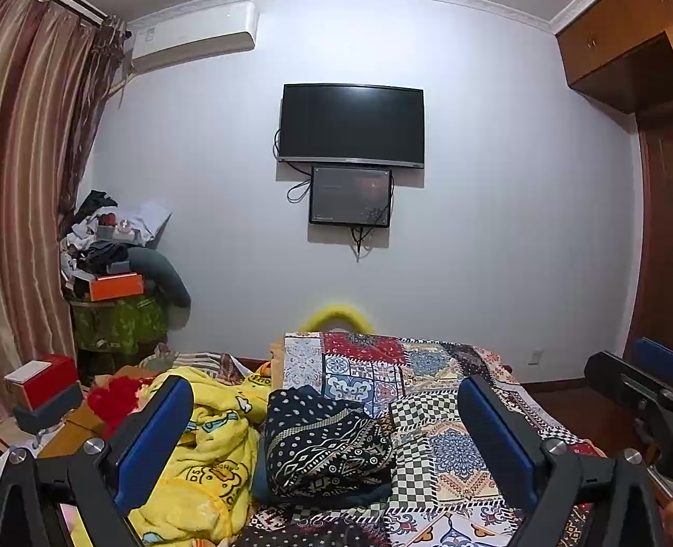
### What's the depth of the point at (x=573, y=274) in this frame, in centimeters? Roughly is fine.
159 centimetres

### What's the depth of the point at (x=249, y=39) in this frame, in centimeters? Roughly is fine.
139 centimetres

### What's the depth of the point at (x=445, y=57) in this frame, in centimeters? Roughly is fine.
144 centimetres

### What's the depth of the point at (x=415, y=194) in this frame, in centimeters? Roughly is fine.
156 centimetres

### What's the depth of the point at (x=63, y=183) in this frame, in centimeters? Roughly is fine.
129 centimetres

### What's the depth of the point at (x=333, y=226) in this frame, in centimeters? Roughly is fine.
161 centimetres

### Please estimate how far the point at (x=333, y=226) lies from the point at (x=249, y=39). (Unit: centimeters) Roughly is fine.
120 centimetres

